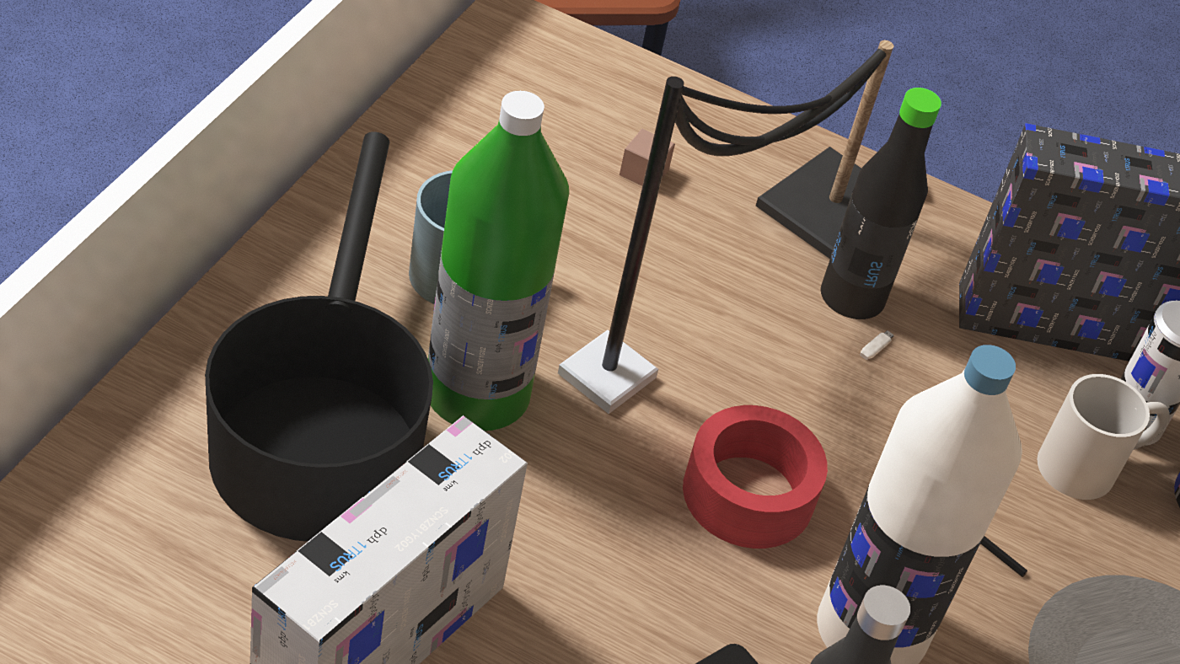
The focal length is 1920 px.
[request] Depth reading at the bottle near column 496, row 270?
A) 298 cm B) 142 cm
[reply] B
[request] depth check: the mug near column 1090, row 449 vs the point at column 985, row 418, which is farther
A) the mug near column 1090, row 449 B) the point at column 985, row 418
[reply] A
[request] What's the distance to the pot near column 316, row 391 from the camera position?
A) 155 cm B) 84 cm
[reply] A
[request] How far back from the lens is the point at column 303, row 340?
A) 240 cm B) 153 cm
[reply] B
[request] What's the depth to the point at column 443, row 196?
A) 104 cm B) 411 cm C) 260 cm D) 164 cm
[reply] D
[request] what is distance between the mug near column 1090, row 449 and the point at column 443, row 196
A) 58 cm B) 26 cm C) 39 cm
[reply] A
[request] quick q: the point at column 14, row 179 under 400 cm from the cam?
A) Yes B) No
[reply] A
